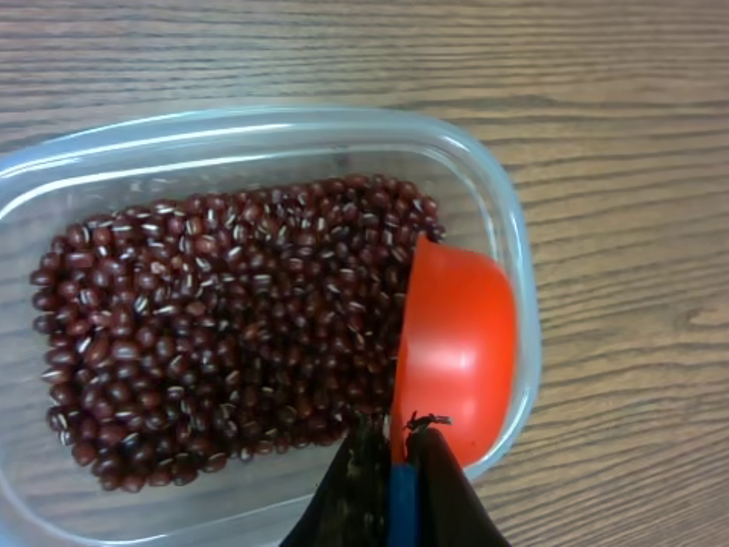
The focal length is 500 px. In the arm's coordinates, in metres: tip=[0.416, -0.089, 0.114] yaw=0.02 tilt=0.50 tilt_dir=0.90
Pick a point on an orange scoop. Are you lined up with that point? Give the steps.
Orange scoop: pixel (460, 342)
Going straight down, the gripper lands at: (331, 356)
Error right in the image: about 0.018 m
Error up in the image: about 0.018 m
Image right, in the arm's axes = (cos(yaw), sin(yaw)) = (cos(0.02), sin(0.02)) = (1.000, 0.020)
Image up, in the arm's axes = (-sin(yaw), cos(yaw)) = (-0.020, 1.000)
Move = error right * image right + error up * image up = 0.018 * (1.000, 0.020) + 0.018 * (-0.020, 1.000) = (0.018, 0.018) m
New position = tip + move = (0.416, -0.089) + (0.018, 0.018) = (0.434, -0.071) m
Distance to move = sqrt(0.018^2 + 0.018^2) = 0.025 m
Lined up (within 0.02 m)? 0.025 >= 0.02, so no
